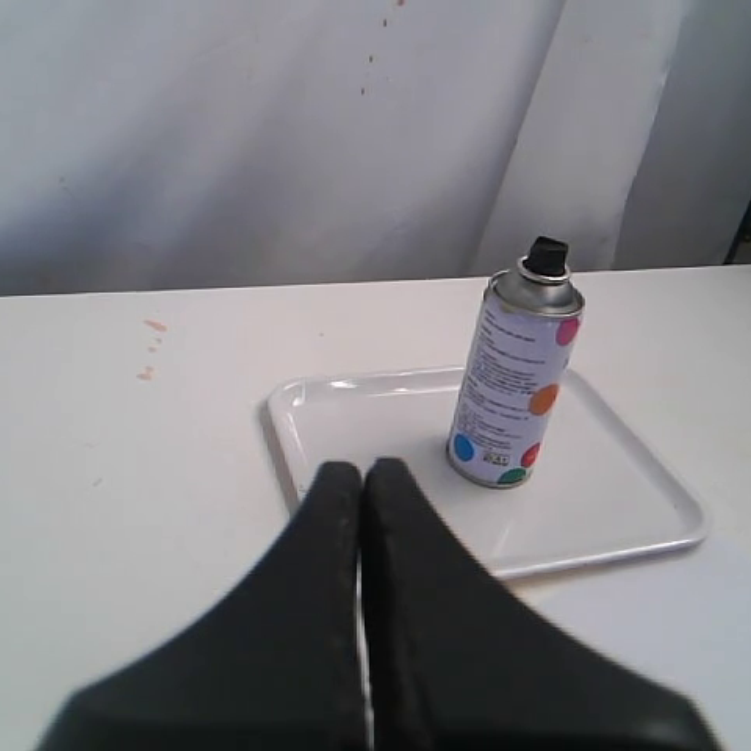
the can measured width = 59 millimetres
depth reading for the tray = 542 millimetres
lens-to-can distance = 457 millimetres
distance the tray @ (600, 501) to the can @ (534, 309) = 170 millimetres
